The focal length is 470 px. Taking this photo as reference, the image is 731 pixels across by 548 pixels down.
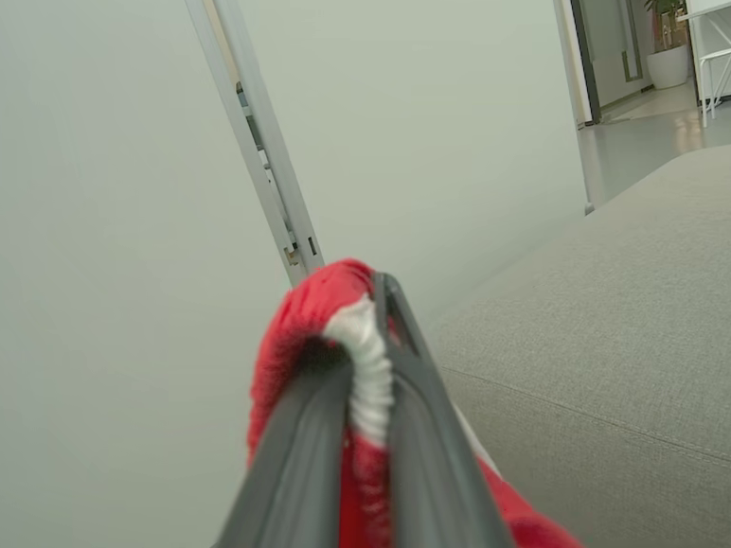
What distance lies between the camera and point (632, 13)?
14.607 feet

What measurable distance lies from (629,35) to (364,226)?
4.86 meters

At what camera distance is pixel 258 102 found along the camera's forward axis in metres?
0.80

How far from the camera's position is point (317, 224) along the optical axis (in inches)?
34.82

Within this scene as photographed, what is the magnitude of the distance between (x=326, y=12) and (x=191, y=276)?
21.81 inches

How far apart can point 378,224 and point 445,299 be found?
10.36 inches

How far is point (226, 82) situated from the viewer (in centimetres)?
76.5

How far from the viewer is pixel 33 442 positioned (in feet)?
2.07

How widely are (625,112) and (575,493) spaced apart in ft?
15.20

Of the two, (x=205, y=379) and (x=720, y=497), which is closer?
(x=720, y=497)

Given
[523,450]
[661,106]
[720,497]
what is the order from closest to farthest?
[720,497]
[523,450]
[661,106]

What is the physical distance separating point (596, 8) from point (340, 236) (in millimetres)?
4399

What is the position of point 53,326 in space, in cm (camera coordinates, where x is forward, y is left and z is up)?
(63.7, 44.2, -7.4)

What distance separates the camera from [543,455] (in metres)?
0.51

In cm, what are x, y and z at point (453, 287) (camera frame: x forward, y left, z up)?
(111.4, -20.9, -3.1)

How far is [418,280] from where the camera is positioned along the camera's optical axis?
3.429 feet

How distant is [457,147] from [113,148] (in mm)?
735

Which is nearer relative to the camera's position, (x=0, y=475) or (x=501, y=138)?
(x=0, y=475)

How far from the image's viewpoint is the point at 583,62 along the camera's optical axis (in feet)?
12.68

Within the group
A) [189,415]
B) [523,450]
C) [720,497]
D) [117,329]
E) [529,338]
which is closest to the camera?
[720,497]

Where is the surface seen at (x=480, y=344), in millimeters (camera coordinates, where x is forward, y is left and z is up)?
(631, -155, -94)

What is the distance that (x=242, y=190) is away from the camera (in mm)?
792

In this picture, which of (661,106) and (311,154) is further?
(661,106)
